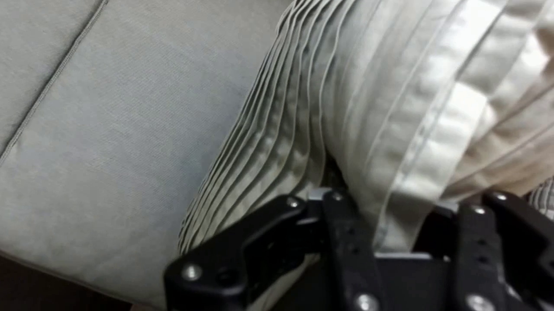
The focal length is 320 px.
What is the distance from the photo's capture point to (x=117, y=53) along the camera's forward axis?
0.407 m

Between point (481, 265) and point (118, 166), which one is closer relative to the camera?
point (481, 265)

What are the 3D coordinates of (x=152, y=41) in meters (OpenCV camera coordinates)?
(-0.166, -0.151, 0.416)

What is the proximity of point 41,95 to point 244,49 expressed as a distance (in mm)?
259

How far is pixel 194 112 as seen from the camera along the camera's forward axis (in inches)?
16.98

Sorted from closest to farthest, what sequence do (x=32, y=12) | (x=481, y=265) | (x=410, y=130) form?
(x=481, y=265), (x=410, y=130), (x=32, y=12)

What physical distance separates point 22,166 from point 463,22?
47.3 cm

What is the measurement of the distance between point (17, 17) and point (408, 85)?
0.473 m

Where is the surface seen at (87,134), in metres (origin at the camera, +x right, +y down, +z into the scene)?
(-0.243, -0.027, 0.403)

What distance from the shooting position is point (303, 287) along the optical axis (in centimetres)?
8.4

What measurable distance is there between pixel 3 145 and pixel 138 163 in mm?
153

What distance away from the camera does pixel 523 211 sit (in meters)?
0.112

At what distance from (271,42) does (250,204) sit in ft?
1.100

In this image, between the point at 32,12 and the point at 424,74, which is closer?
the point at 424,74

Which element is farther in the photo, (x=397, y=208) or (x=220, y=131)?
(x=220, y=131)

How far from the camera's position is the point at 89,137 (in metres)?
0.403

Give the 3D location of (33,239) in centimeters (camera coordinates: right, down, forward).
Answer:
(-30.5, 10.3, 39.5)

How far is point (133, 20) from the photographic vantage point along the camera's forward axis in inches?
16.16

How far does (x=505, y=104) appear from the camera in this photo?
0.101 metres

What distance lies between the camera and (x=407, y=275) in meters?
0.088

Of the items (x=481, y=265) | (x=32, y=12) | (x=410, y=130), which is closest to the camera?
(x=481, y=265)

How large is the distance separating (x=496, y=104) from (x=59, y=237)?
0.473 metres

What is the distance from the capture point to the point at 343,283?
0.240 ft
